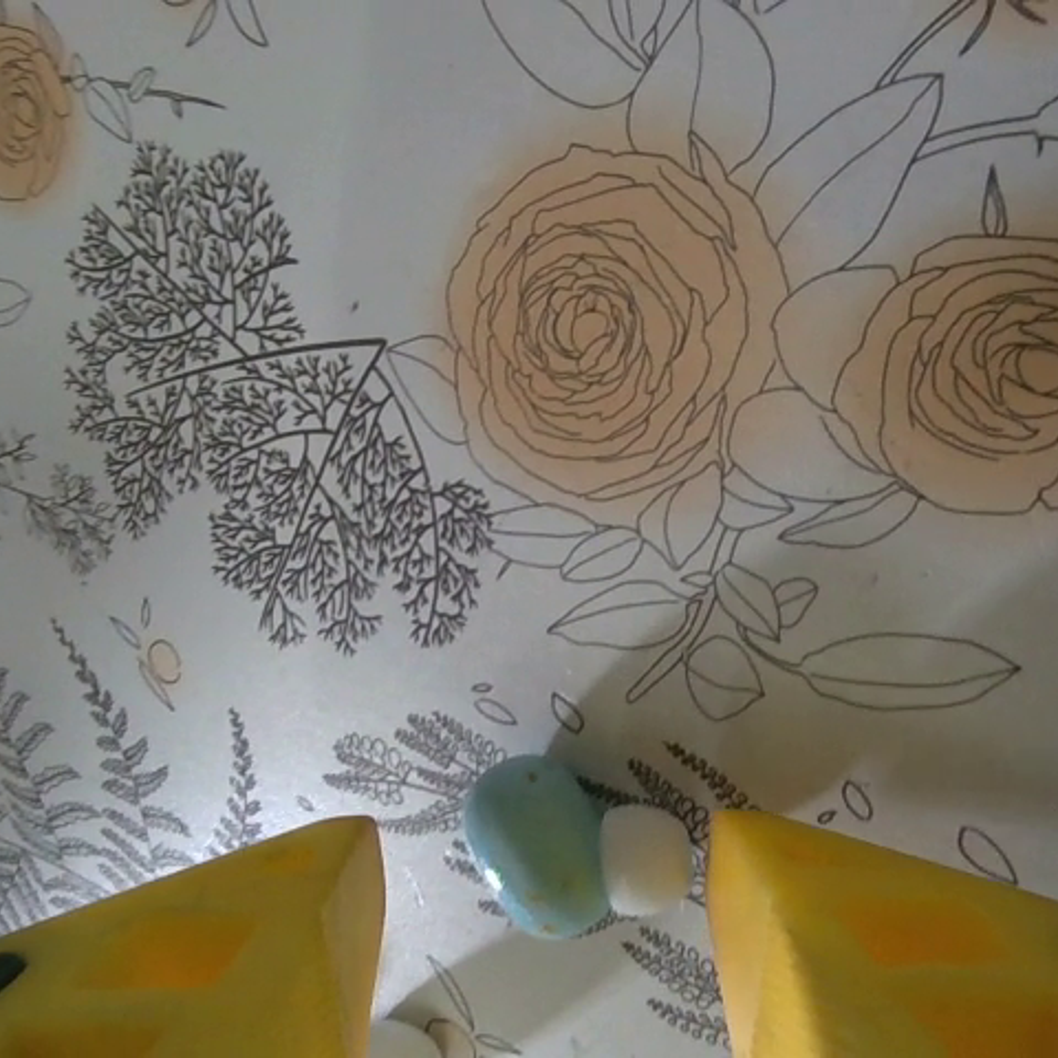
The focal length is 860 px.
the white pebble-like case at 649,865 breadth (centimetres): 1.0
